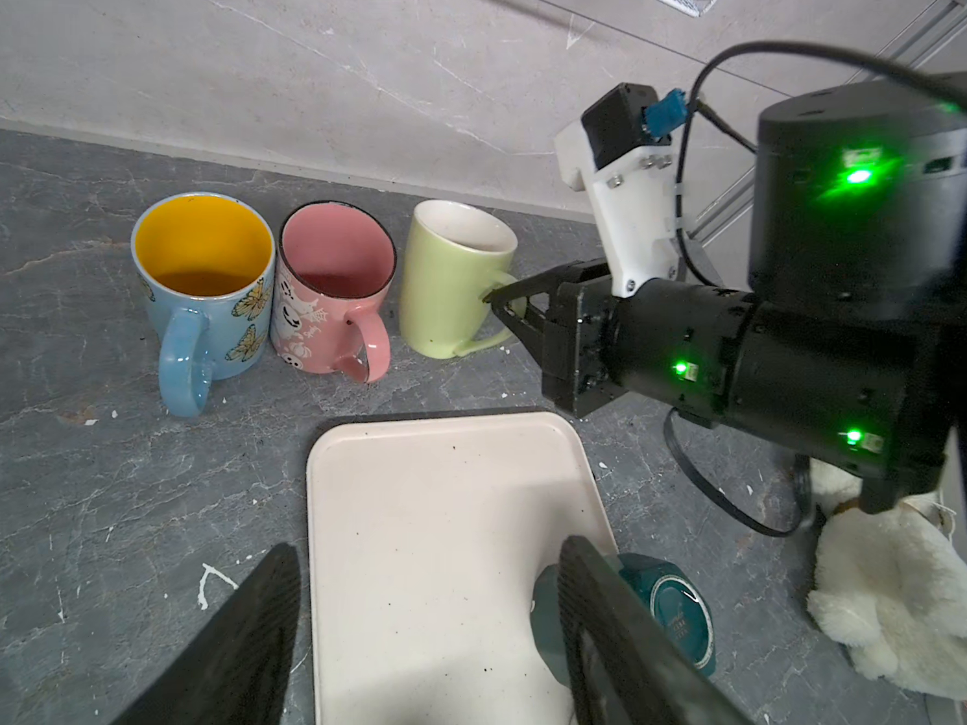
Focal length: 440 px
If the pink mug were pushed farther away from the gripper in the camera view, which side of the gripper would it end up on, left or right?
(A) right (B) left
(B) left
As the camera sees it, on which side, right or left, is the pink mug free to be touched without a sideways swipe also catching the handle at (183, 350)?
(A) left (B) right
(B) right
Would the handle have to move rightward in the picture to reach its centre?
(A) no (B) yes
(B) yes
